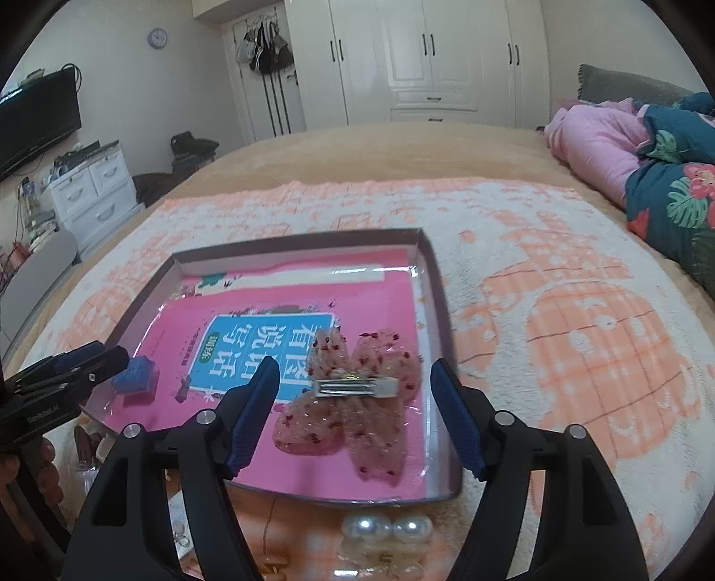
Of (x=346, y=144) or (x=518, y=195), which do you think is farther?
(x=346, y=144)

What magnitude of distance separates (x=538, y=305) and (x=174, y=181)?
6.067 ft

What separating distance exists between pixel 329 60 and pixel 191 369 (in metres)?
2.63

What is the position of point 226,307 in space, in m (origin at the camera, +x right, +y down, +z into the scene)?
(-0.130, 0.013, 0.256)

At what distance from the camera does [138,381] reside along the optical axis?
16.8 centimetres

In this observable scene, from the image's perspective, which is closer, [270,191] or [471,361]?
[471,361]

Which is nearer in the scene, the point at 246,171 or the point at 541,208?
the point at 541,208

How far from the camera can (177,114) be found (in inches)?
65.57

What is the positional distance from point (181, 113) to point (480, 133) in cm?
244.8

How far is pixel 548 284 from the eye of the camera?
221 mm

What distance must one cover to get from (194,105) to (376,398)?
2971 mm

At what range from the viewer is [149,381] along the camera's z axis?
0.586ft

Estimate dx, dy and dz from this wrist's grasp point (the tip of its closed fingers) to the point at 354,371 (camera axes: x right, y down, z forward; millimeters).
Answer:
(-1, 8, 24)

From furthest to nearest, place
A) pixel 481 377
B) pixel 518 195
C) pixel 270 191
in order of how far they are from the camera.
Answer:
pixel 270 191
pixel 518 195
pixel 481 377

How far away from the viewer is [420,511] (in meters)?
0.10

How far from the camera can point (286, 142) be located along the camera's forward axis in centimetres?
111.8

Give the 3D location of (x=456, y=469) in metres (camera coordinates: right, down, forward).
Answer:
(0.046, 0.080, 0.101)

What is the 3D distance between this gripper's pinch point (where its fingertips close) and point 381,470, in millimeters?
64

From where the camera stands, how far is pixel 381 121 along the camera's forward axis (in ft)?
6.92

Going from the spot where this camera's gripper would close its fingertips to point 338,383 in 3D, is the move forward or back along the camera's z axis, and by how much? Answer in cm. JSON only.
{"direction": "forward", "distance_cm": 1.9}

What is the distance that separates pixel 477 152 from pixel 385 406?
0.79 m

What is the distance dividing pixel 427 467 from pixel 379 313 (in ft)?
0.42

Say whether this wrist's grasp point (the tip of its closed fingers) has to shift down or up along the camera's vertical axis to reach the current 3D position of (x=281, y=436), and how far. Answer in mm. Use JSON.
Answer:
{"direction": "down", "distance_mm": 50}

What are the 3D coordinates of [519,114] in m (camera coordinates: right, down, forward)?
(1.524, -1.659, 1.778)

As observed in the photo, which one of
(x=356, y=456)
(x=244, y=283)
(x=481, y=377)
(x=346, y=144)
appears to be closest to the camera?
(x=356, y=456)

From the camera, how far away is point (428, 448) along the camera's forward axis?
139 mm

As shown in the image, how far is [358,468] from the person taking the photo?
12.5 cm
